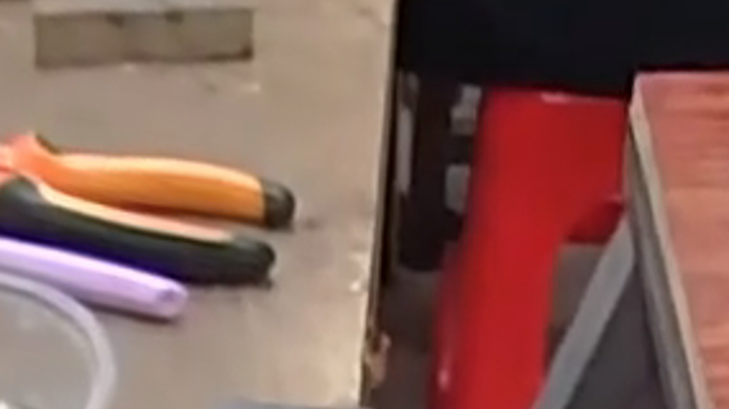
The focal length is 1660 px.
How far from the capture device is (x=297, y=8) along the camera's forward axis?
2.541 feet

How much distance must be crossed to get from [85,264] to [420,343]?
1138mm

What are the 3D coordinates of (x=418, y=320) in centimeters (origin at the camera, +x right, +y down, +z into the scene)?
(5.4, 11.8, 171.7)

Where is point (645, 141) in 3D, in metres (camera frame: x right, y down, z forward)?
(0.126, -0.028, 0.756)

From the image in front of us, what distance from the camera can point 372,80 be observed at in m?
0.709

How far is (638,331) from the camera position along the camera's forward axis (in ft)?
2.768

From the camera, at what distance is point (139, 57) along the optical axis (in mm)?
721

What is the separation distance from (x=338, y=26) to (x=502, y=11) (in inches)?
20.41

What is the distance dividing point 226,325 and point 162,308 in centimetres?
2.3

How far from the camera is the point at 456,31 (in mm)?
1294

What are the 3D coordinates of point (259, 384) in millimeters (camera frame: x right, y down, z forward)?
(-34, 58, 536)

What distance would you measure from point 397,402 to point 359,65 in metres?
0.925

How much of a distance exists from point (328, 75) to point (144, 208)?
141 millimetres

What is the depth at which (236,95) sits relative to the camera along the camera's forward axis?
0.711 metres

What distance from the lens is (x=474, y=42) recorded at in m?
1.296

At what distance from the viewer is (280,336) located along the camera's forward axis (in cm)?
56.1

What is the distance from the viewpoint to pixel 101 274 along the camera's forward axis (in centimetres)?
56.4
